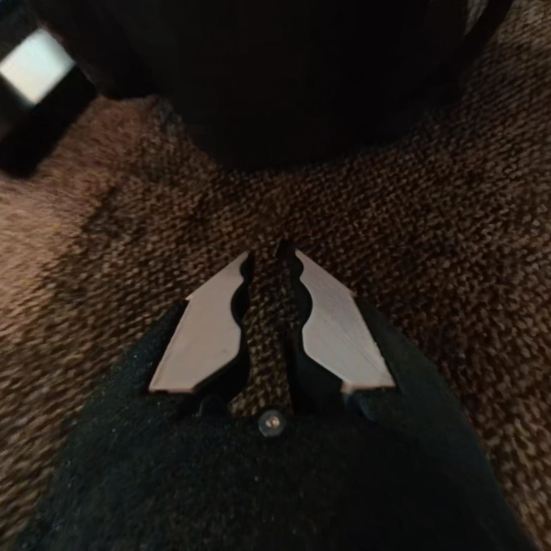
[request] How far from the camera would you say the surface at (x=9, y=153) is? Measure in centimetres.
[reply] 20.5 cm
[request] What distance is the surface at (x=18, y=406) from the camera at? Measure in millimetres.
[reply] 154 mm
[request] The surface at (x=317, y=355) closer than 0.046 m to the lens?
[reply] no
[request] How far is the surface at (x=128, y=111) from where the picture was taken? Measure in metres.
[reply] 0.238 m
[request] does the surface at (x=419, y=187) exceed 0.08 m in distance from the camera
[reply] yes
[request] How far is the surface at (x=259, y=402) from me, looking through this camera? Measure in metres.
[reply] 0.145 m
